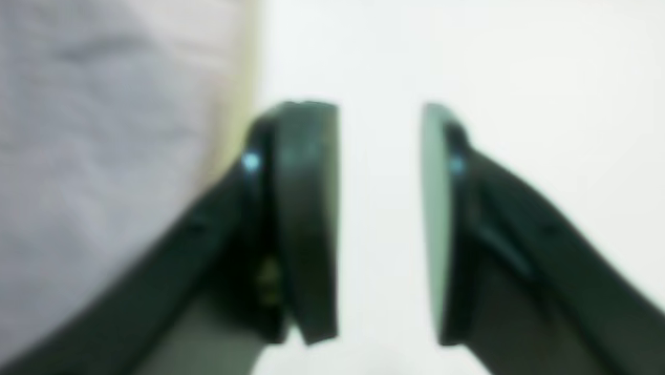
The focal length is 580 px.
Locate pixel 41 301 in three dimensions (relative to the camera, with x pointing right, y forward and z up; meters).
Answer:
(-0.084, 0.174, -0.033)

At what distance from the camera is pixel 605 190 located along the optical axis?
0.202 m

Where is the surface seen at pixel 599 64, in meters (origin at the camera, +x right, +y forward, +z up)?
(0.102, 0.211, 0.047)

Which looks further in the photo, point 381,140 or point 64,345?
point 381,140

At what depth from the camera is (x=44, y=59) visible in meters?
0.188

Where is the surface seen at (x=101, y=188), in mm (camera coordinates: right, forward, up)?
(-70, 182, 0)

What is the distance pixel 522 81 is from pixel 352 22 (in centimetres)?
6.5

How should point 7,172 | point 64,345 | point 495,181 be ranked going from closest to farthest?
point 64,345 → point 495,181 → point 7,172

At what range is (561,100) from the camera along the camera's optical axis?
0.675 feet

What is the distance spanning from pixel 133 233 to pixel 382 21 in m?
0.109

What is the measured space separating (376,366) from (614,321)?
0.127 meters

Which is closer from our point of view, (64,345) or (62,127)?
(64,345)

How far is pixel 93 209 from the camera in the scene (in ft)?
0.594

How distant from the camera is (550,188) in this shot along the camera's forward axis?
199 millimetres

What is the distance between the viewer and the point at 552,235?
7.9 cm

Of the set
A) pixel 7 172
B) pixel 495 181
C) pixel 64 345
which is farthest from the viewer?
pixel 7 172

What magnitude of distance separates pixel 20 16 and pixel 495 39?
6.29 inches

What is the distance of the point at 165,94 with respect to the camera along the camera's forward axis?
7.38 inches

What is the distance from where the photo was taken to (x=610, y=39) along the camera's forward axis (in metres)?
0.214

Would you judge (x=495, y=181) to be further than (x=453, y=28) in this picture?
No

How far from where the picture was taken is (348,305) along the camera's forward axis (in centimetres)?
18.5

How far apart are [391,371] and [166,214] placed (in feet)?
0.282

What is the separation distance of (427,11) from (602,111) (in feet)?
0.247
